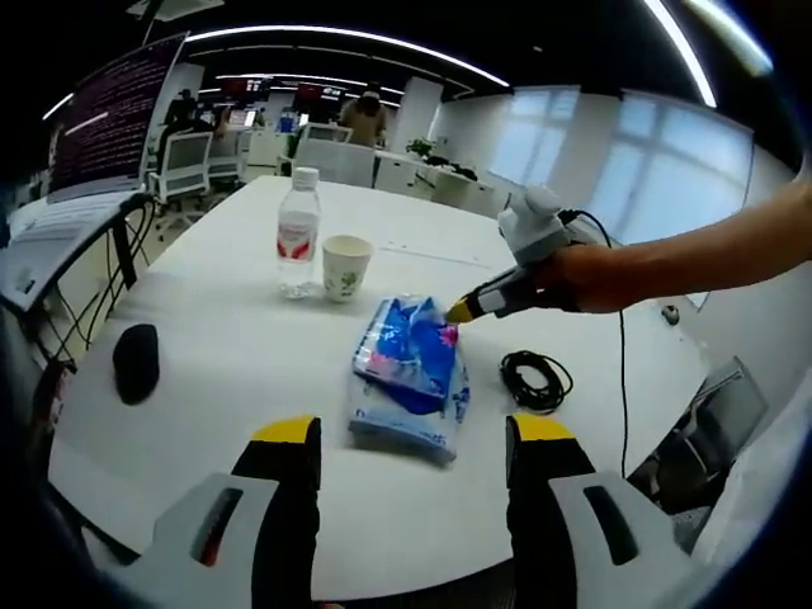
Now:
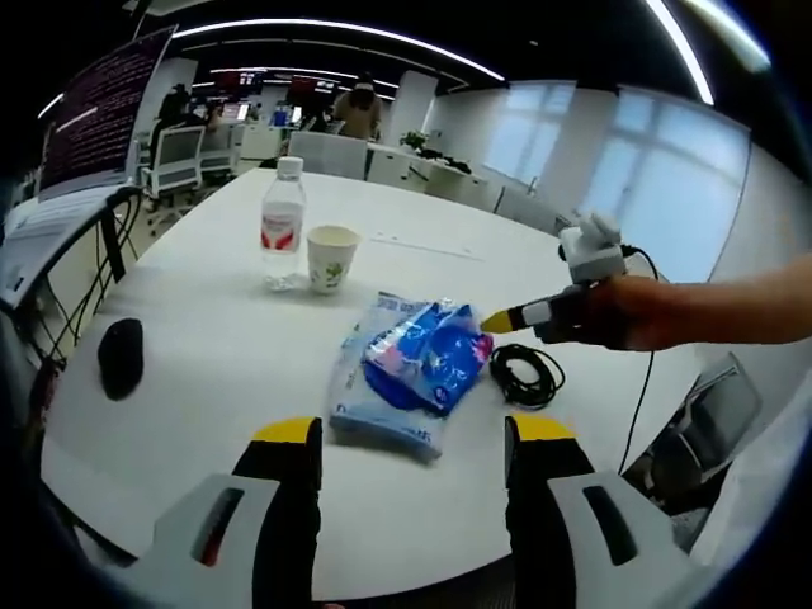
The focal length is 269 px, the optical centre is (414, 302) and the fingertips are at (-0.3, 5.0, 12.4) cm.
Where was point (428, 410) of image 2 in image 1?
[441, 414]
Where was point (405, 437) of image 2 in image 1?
[422, 440]
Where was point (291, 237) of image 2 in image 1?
[306, 247]
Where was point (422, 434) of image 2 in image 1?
[437, 438]
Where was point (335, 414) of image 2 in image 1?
[355, 419]
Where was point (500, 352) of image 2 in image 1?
[510, 358]
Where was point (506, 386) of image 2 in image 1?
[517, 391]
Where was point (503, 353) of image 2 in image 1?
[512, 359]
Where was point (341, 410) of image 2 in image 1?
[360, 415]
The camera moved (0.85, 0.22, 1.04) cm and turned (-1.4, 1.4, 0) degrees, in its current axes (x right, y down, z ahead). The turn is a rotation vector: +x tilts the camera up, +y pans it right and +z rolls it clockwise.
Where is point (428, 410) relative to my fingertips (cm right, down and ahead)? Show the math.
Match in image 1: (441, 414)
Lens distortion: small
With the camera's turn undone = (441, 414) rotated by (1.4, -1.4, 0) degrees = (434, 406)
Shift in x = 434 - 428 = 6 px, too small to triangulate
Depth ≈ 24.9 cm
Right of the camera ≈ 1.3 cm
Down from the camera ≈ 10.6 cm
Offset = (right, down, depth) - fingertips = (1.3, 10.6, 24.9) - (-0.3, 5.0, 12.4) = (1.6, 5.6, 12.5) cm
Would closing now pinch that exact spot? no
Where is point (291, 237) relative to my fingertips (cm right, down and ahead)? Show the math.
Match in image 1: (306, 247)
Lens distortion: small
With the camera's turn undone = (306, 247) rotated by (1.4, -1.4, 0) degrees = (298, 240)
Shift in x = 298 - 291 = 7 px, too small to triangulate
Depth ≈ 29.6 cm
Right of the camera ≈ -15.0 cm
Down from the camera ≈ -7.8 cm
Offset = (right, down, depth) - fingertips = (-15.0, -7.8, 29.6) - (-0.3, 5.0, 12.4) = (-14.7, -12.8, 17.2) cm
Would closing now pinch that exact spot? no
